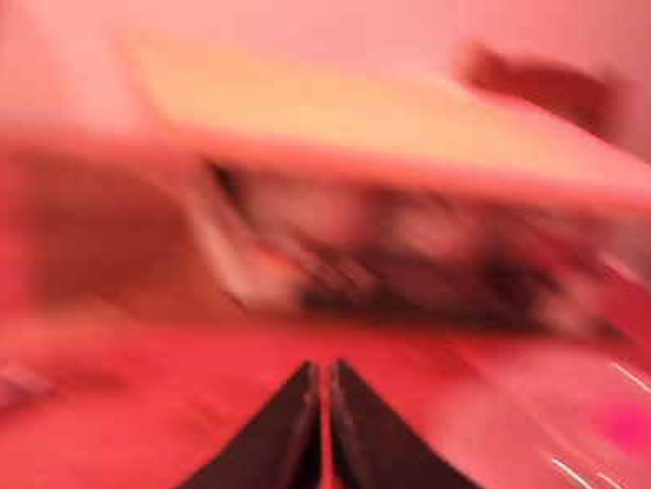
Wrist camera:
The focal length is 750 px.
If you stretched a string from pixel <628, 430> straight to pixel <163, 456>, how long would it be?
around 0.318 m
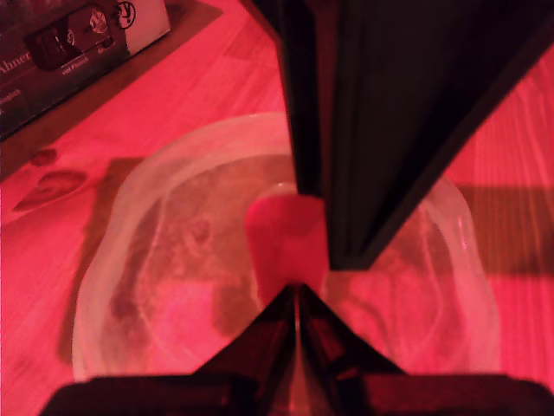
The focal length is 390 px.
If you stretched a string from pixel <3, 324> straight to pixel <55, 201>, how long would it be?
around 0.070 m
